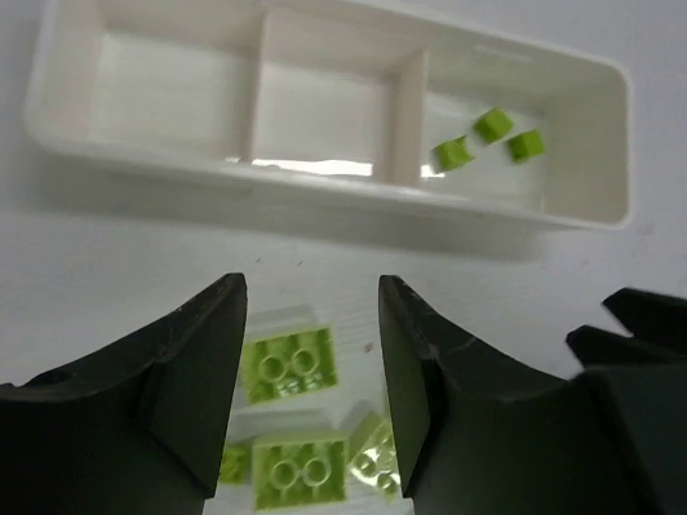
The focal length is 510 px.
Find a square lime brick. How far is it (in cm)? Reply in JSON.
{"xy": [371, 448], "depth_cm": 25.9}
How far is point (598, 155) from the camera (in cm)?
29.6
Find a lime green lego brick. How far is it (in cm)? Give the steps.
Position in the image: (293, 364)
Edges: (282, 336), (293, 396)
Size in the image = √((293 − 282)² + (396 − 336)²) = 61 px
Actual size ≈ 3.0 cm
Distance = focal length × actual size ÷ size in the image = 510 × 3.0 ÷ 61 = 25.1 cm
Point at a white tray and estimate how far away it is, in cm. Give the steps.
Position in the image: (187, 65)
Edges: (42, 32), (629, 168)
Size in the image = √((629 − 42)² + (168 − 32)²) = 603 px
Actual size ≈ 29.4 cm
Distance = focal length × actual size ÷ size in the image = 510 × 29.4 ÷ 603 = 24.9 cm
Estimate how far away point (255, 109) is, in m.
0.268
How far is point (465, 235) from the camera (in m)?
0.311
